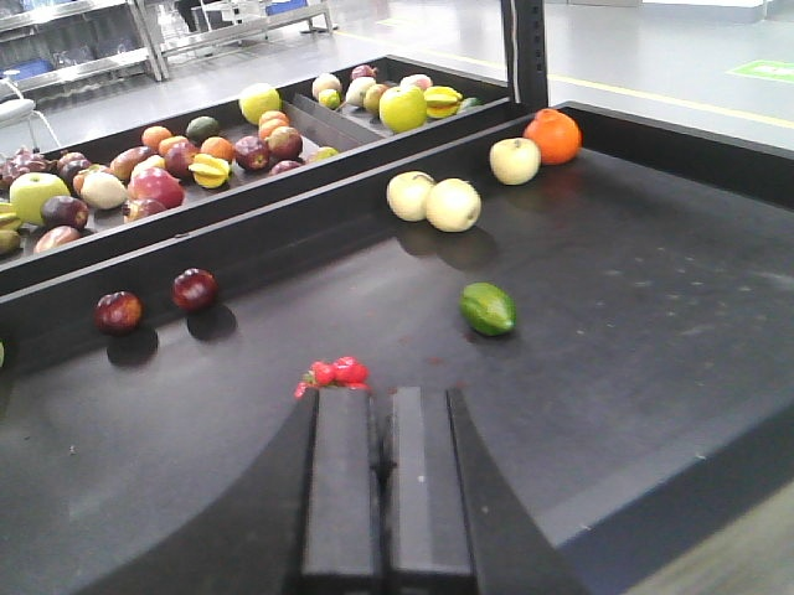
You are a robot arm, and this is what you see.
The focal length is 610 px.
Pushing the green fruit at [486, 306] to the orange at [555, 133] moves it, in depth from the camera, farther
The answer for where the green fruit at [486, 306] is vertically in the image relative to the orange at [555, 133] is down.
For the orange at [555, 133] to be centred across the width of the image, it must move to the left.
